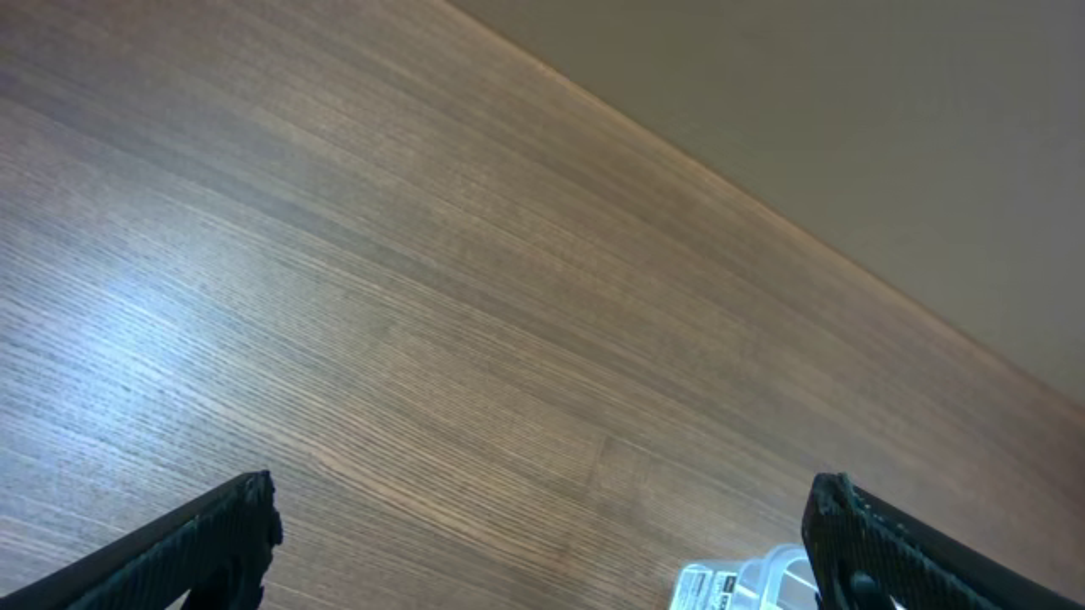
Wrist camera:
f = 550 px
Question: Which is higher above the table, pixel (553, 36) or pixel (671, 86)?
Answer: pixel (671, 86)

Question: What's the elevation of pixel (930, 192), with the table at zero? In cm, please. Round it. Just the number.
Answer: 10

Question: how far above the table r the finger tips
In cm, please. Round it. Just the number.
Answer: 25

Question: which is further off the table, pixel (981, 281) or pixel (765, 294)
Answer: pixel (981, 281)

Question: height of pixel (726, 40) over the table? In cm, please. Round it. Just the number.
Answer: 11

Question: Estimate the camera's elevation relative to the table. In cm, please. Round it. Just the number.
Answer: 35

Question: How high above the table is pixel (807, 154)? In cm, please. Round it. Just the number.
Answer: 7

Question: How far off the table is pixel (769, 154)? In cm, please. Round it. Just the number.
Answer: 5

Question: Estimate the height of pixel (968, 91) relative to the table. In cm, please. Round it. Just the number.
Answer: 18

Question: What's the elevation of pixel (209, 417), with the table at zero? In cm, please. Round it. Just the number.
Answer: 0

